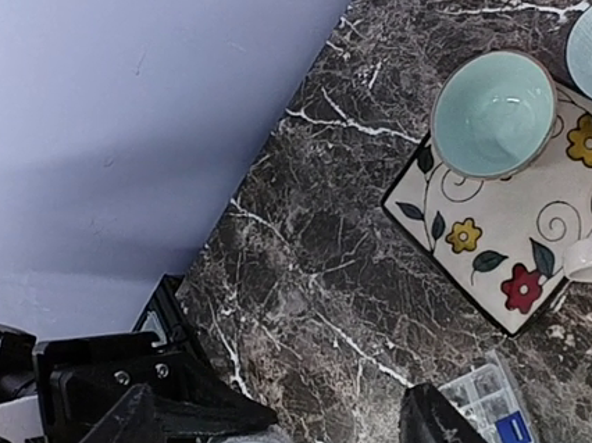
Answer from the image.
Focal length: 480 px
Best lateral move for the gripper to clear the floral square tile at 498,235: left.
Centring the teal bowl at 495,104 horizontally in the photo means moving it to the left.
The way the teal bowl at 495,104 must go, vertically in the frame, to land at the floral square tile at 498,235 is down.
